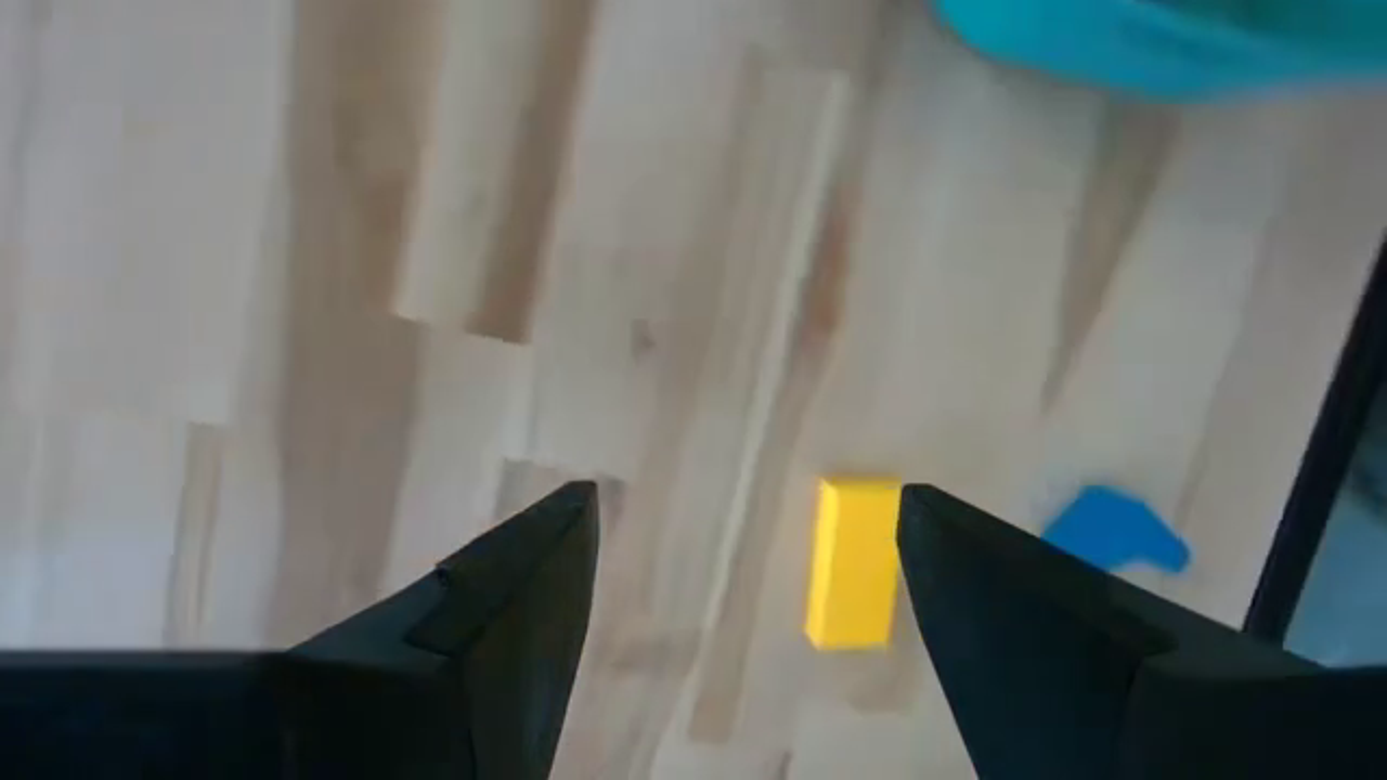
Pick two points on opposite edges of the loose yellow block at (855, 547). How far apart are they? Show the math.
True size ≈ 6.4 cm
Endpoints: (848, 649), (861, 478)
Size in pixels = √((861 - 848)² + (649 - 478)²) = 171 px
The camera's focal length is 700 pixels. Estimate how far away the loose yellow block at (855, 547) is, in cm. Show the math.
Distance from the camera = focal length · true size / size in pixels = 700 · 6.4 / 171 = 26.2 cm
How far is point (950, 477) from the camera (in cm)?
26.9
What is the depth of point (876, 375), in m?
0.257
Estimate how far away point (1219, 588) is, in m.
0.297
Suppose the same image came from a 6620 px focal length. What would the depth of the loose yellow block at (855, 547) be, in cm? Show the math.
Distance from the camera = focal length · true size / size in pixels = 6620 · 6.4 / 171 = 247.8 cm
